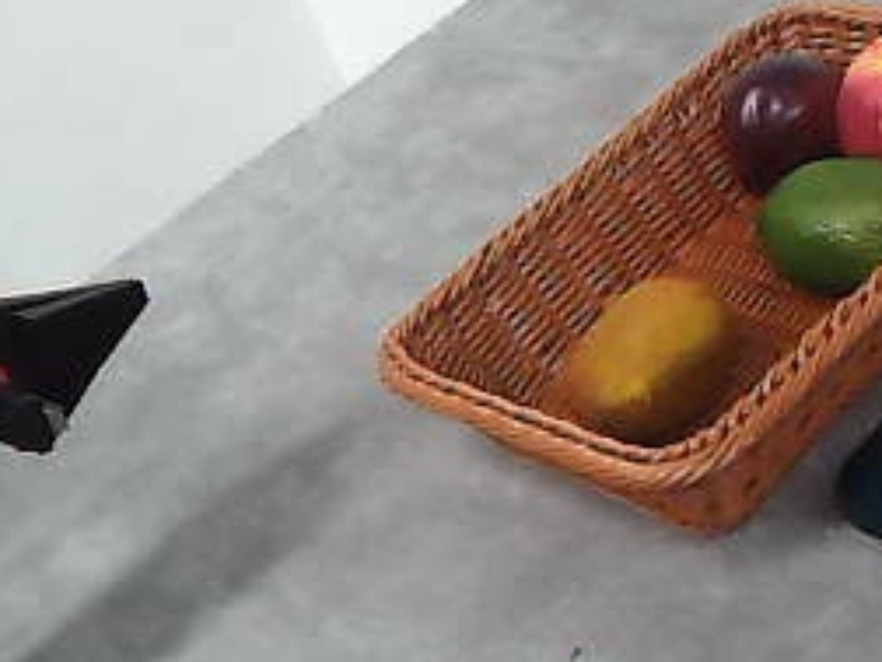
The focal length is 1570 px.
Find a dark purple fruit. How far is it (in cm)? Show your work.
Pixel: (775, 113)
Opposite edges: (722, 122), (834, 122)
Size in the image = 834 - 722 = 112 px
True size: about 5.1 cm
Depth = focal length * true size / size in the image = 1570 * 5.1 / 112 = 71.5 cm
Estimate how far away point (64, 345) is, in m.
0.60
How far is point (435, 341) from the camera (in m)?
0.67
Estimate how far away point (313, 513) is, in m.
0.69
